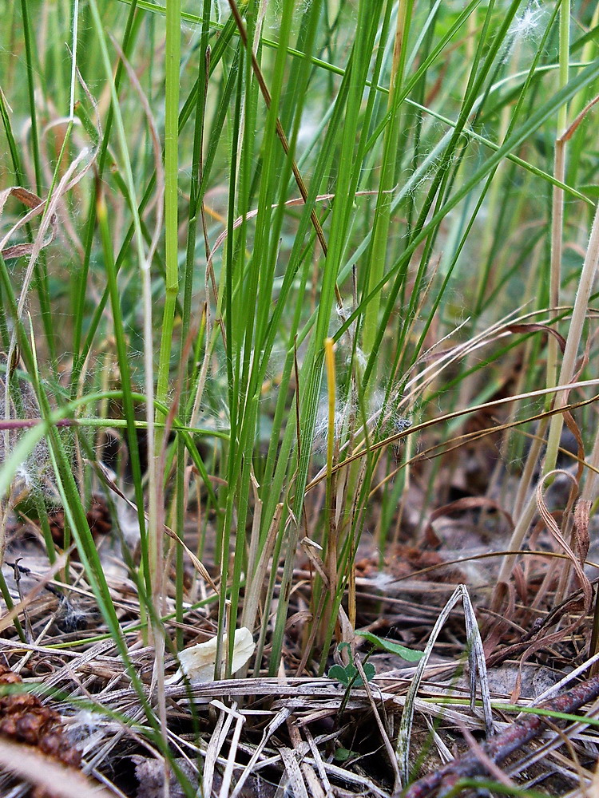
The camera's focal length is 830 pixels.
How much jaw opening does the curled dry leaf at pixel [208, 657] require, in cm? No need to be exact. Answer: Roughly 1 centimeter.
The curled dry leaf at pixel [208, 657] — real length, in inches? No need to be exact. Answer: It measures roughly 1 inch.
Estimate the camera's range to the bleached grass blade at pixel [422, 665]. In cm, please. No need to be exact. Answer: Close to 19 centimeters.
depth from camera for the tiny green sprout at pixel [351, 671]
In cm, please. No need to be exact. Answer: About 19 centimeters.
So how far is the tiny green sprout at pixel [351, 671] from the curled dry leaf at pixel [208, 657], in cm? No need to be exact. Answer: Around 3 centimeters, point to point.
